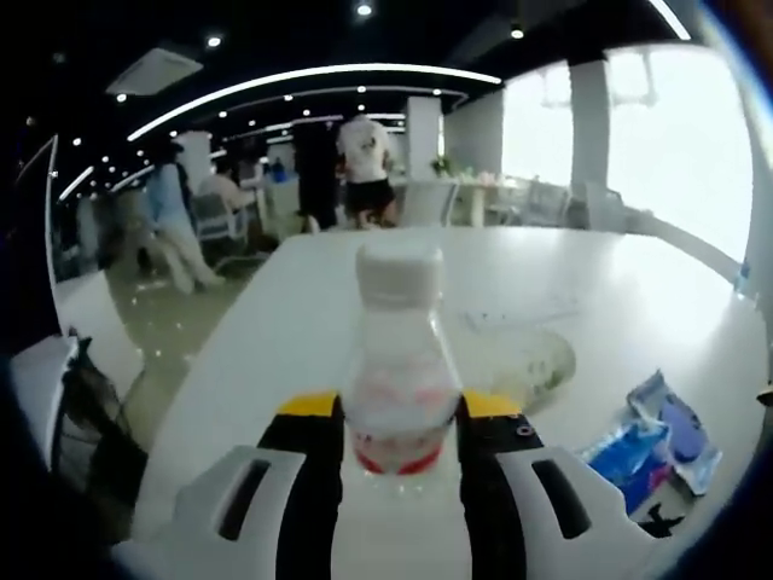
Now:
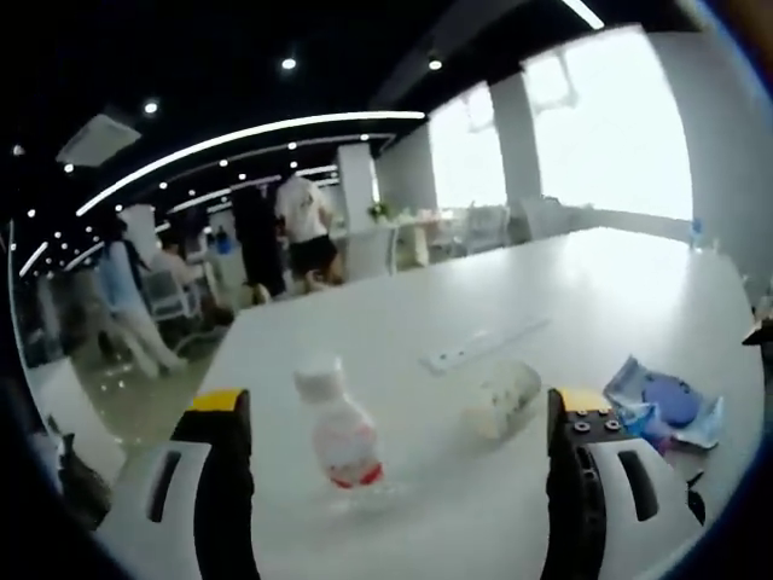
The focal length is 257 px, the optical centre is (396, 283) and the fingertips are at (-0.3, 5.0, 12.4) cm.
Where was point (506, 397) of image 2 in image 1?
[541, 369]
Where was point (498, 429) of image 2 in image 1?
[525, 399]
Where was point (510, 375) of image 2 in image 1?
[548, 349]
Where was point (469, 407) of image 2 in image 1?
[503, 370]
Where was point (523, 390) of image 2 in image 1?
[557, 367]
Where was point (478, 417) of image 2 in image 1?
[510, 381]
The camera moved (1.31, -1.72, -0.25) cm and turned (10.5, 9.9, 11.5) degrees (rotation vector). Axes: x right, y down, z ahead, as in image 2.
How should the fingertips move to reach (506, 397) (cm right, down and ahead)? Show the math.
Match in image 1: (541, 369)
Lens distortion: too large to triangulate
Estimated depth ~ 23.5 cm
Right of the camera ~ 11.6 cm
Down from the camera ~ 12.1 cm
Offset = (right, down, depth) - fingertips = (11.6, 12.1, 23.5) - (-0.3, 5.0, 12.4) = (11.9, 7.1, 11.1) cm
Between the fingers? no
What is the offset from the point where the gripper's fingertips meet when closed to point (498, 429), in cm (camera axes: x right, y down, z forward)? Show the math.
Match in image 1: (525, 399)
Lens distortion: too large to triangulate
Estimated depth ~ 22.3 cm
Right of the camera ~ 10.6 cm
Down from the camera ~ 15.3 cm
Offset = (right, down, depth) - fingertips = (10.6, 15.3, 22.3) - (-0.3, 5.0, 12.4) = (10.9, 10.3, 9.9) cm
Between the fingers? no
